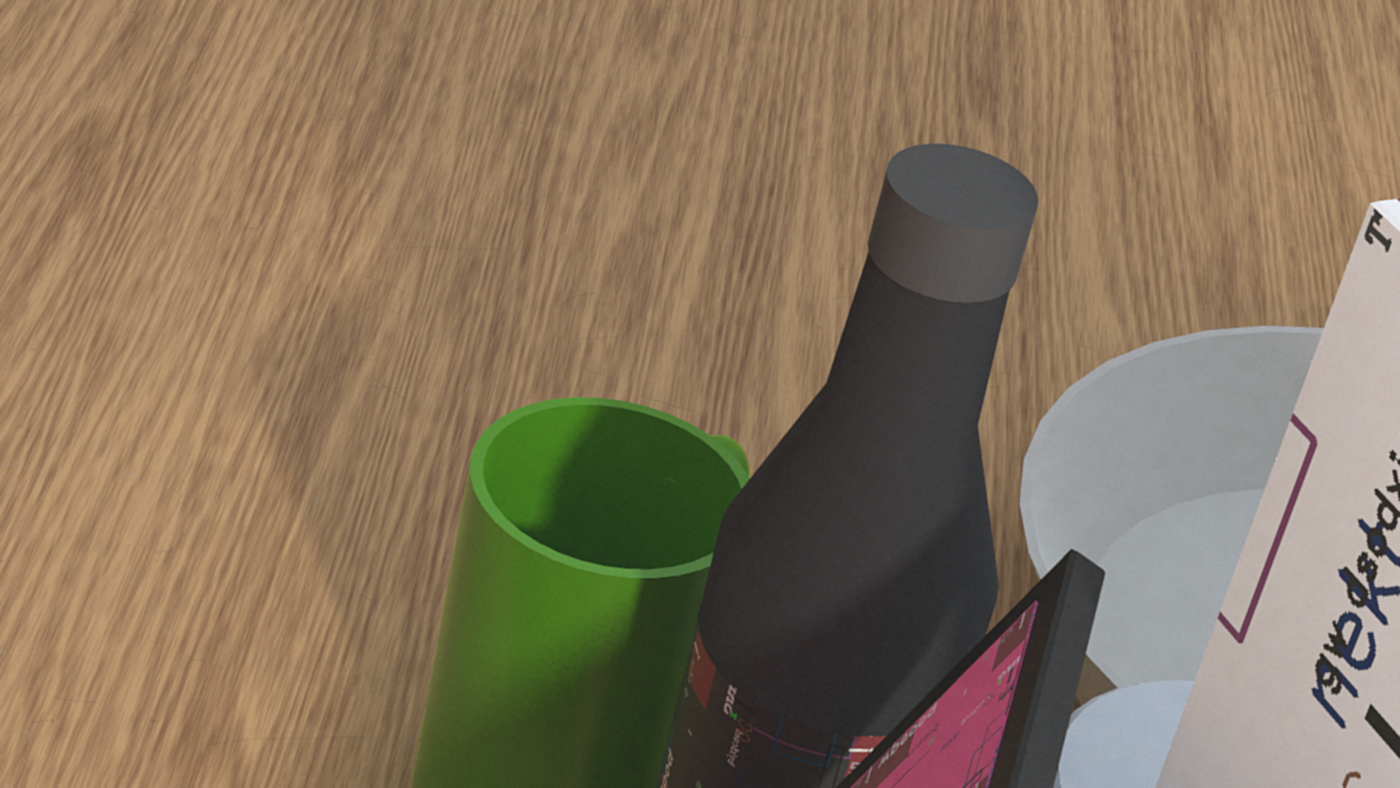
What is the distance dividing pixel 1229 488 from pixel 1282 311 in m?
0.118

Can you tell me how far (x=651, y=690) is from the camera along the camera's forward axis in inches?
28.35

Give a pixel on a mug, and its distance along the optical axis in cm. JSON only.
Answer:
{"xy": [559, 625], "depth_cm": 70.6}

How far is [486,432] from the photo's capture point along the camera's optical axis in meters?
0.730

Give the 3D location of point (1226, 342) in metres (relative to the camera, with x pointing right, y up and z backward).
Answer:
(0.157, 0.015, -0.932)

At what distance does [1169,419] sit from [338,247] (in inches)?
10.16

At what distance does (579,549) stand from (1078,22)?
0.475 metres

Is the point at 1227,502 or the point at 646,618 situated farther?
the point at 1227,502

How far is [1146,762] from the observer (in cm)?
68.1

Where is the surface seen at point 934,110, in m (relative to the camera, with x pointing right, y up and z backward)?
(0.083, 0.100, -1.102)

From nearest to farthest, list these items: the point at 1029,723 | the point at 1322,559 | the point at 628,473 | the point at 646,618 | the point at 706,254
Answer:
the point at 1322,559
the point at 1029,723
the point at 646,618
the point at 628,473
the point at 706,254

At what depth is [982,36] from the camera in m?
1.154

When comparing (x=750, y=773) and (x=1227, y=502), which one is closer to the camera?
(x=750, y=773)

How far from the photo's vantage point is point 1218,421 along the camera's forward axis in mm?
934

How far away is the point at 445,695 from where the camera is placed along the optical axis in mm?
741

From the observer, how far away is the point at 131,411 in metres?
0.877

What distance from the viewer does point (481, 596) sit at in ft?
2.349

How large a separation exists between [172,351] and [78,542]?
0.093 meters
